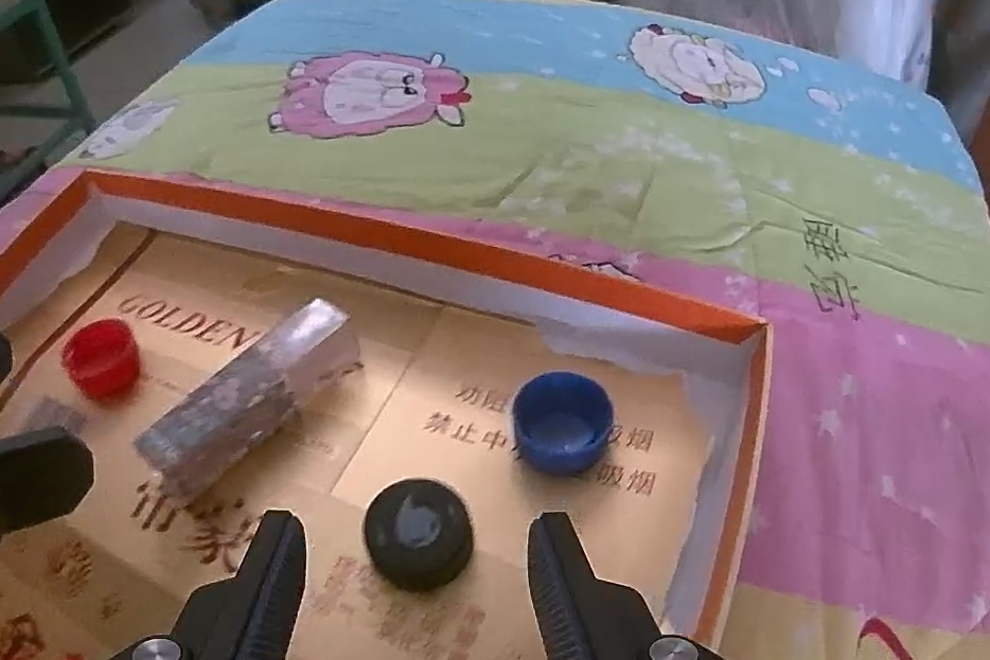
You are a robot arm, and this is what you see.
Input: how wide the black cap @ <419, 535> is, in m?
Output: 0.029m
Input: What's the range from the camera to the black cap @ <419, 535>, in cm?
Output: 16.7cm
